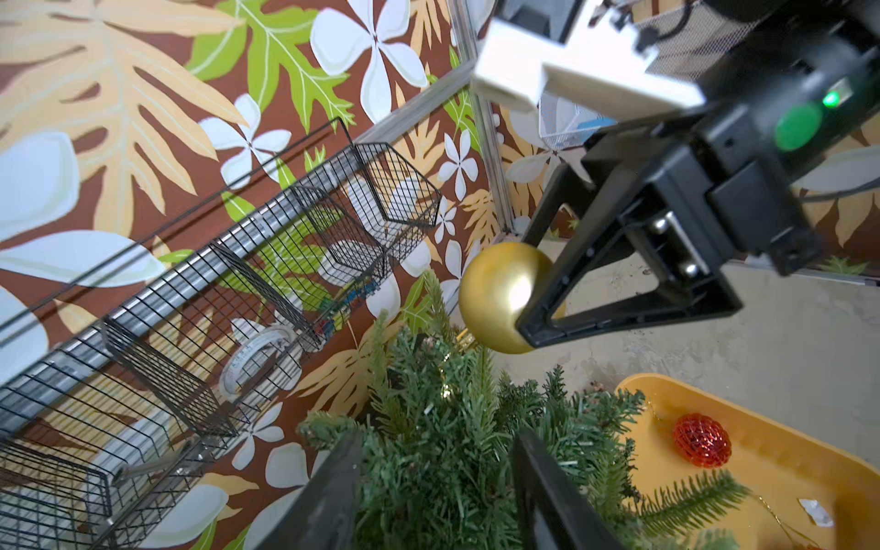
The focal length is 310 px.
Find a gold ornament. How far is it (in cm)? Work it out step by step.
Pixel: (502, 273)
Endpoints: (489, 347), (513, 242)
Span in the image = √((513 - 489)² + (347 - 242)²) = 108 px
Physical span ≈ 5.3 cm
Distance = focal length · physical span / span in the image = 310 · 5.3 / 108 = 15.2 cm
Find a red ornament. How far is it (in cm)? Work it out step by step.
Pixel: (701, 438)
Endpoints: (685, 454), (721, 426)
Span in the image = √((721 - 685)² + (454 - 426)²) = 46 px
Physical span ≈ 5.2 cm
Distance = focal length · physical span / span in the image = 310 · 5.2 / 46 = 35.0 cm
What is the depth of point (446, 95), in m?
0.59
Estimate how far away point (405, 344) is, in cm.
15.7
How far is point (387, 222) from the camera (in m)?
0.56
